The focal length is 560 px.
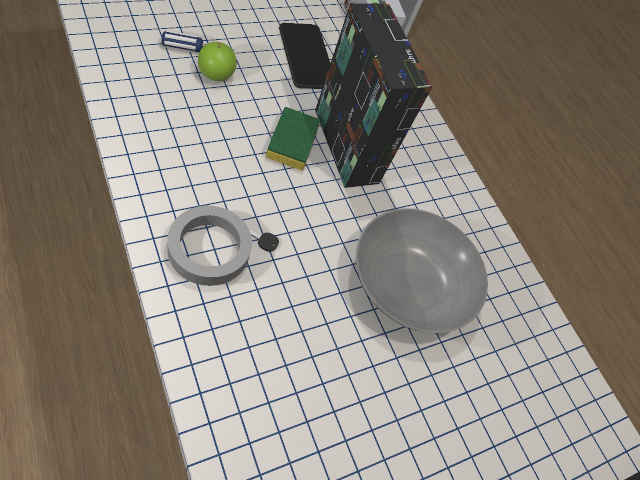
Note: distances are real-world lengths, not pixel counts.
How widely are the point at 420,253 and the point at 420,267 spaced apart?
0.023 m

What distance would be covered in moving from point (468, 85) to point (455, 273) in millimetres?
1507

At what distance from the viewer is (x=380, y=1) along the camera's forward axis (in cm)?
98.0

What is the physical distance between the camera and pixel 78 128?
158.8cm

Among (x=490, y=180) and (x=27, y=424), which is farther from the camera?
(x=490, y=180)

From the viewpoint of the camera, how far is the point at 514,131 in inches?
80.20

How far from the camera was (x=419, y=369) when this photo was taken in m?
0.719

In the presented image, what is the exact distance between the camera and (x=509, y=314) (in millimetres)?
797

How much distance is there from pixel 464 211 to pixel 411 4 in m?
1.388

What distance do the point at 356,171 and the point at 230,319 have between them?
28.4cm

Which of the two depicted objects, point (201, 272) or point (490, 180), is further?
point (490, 180)

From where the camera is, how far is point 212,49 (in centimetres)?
85.1

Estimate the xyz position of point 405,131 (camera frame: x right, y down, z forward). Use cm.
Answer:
(11.6, -14.8, 76.1)

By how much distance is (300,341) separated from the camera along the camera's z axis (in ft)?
2.295

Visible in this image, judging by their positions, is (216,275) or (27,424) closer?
(216,275)

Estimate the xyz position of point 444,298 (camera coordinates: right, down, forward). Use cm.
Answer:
(17.3, 8.1, 77.7)

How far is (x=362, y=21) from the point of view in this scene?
72.9cm

